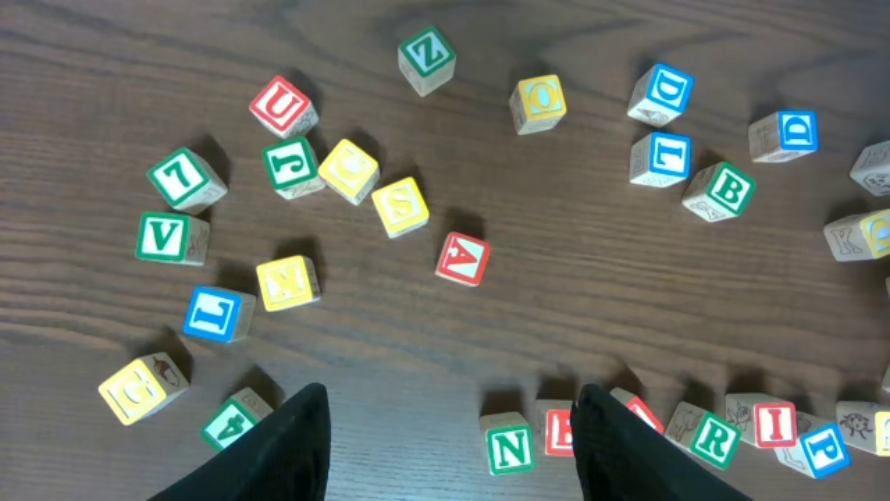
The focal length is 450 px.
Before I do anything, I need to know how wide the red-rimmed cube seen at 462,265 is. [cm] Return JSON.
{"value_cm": 3.0}
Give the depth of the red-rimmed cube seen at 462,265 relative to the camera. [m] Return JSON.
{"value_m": 0.298}
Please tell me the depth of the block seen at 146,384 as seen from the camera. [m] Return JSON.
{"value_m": 0.274}
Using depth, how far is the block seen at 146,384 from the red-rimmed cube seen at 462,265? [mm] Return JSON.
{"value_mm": 208}
